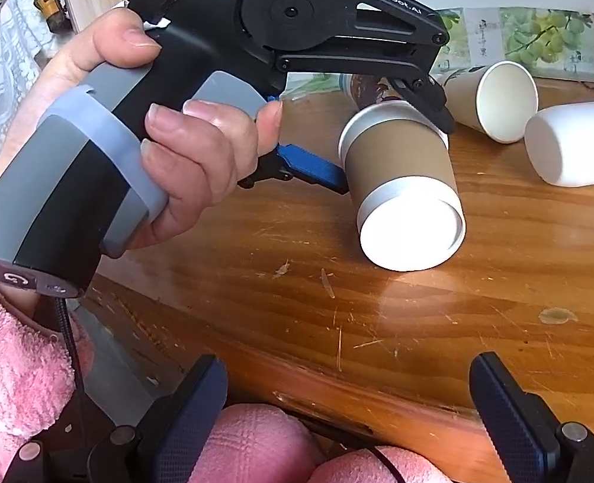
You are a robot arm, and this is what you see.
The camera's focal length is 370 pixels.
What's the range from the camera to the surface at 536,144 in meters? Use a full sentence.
The surface at 536,144 appears at a camera distance of 0.202 metres.
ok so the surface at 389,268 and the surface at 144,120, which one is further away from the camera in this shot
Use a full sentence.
Seen from the camera, of the surface at 389,268 and the surface at 144,120 the further one is the surface at 389,268.
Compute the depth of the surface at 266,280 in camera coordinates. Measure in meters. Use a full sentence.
The camera sees the surface at 266,280 at a depth of 0.220 metres.
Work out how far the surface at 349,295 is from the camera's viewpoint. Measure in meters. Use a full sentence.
In camera coordinates, the surface at 349,295 has a depth of 0.188 metres.
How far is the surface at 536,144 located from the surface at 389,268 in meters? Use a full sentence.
Measured point to point, the surface at 536,144 and the surface at 389,268 are 0.139 metres apart.
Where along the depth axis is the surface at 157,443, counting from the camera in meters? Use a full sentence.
Measured from the camera, the surface at 157,443 is 0.071 metres away.
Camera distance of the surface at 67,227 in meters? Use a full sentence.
The estimated depth of the surface at 67,227 from the camera is 0.082 metres.
